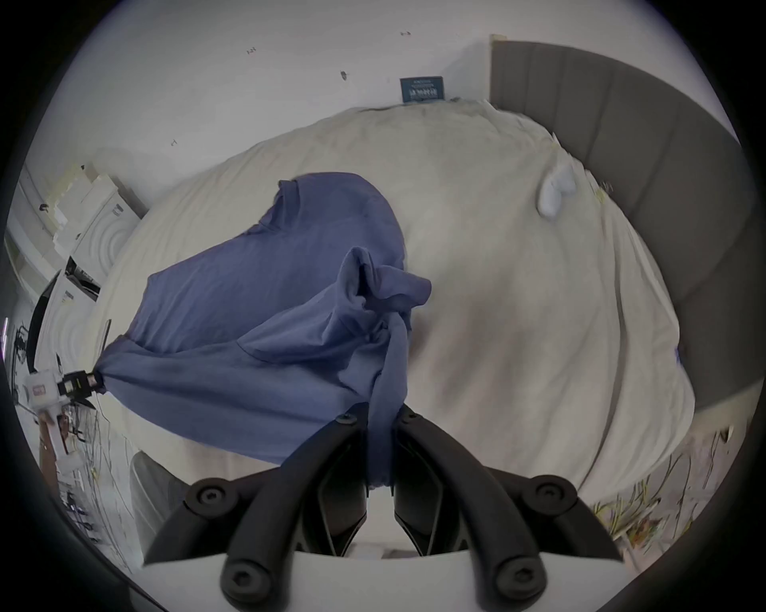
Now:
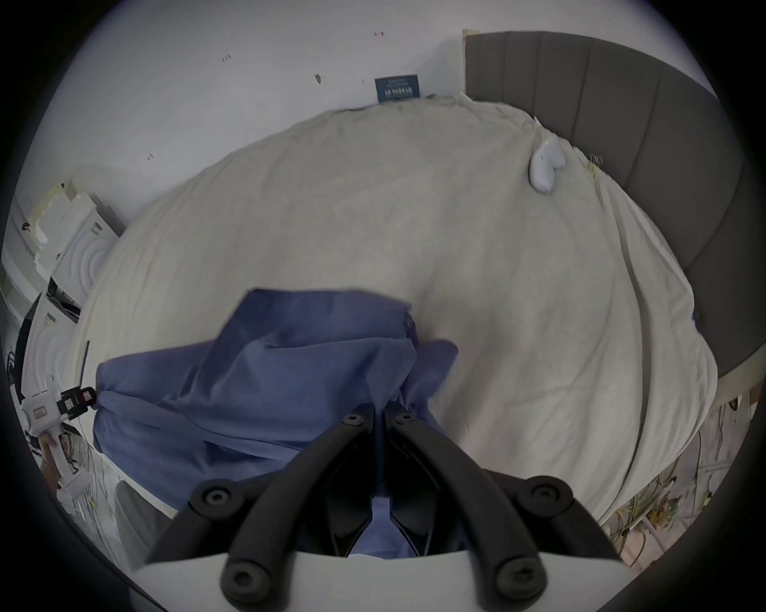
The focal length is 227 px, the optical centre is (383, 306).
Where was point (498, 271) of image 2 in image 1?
[489, 291]
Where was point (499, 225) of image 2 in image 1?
[498, 248]
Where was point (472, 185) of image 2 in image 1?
[481, 207]
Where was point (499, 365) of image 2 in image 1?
[477, 371]
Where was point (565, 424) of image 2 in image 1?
[529, 429]
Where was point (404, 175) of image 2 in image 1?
[420, 191]
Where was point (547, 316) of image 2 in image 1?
[527, 335]
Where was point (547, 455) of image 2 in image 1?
[510, 452]
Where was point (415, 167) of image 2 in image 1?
[431, 183]
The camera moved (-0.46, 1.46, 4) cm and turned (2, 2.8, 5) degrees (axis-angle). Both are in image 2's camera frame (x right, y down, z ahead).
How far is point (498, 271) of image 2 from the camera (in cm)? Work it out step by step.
Same point in image 1: (489, 291)
Lens distortion: too large to triangulate
Depth ≈ 18.7 cm
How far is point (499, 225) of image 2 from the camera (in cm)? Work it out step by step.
Same point in image 1: (498, 248)
Lens distortion: too large to triangulate
Depth ≈ 21.2 cm
